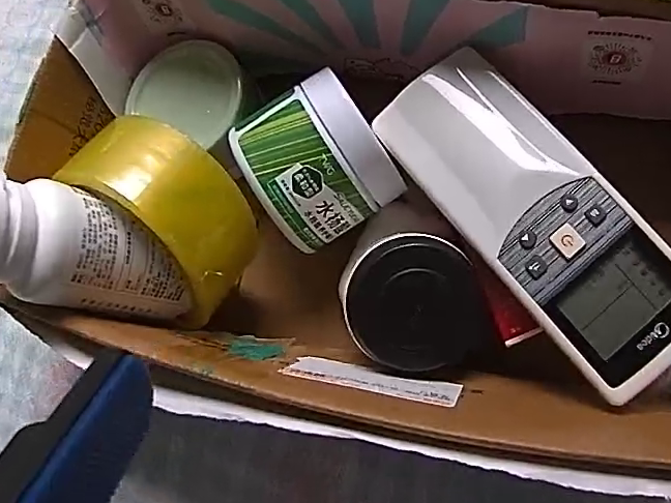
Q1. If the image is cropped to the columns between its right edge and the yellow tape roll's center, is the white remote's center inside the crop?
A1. yes

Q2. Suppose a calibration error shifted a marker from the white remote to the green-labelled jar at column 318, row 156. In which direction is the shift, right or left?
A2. left

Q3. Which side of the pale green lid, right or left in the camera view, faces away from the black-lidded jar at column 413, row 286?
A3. left

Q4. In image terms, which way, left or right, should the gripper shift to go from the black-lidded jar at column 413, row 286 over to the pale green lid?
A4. left

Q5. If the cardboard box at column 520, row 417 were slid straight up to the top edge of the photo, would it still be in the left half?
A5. no

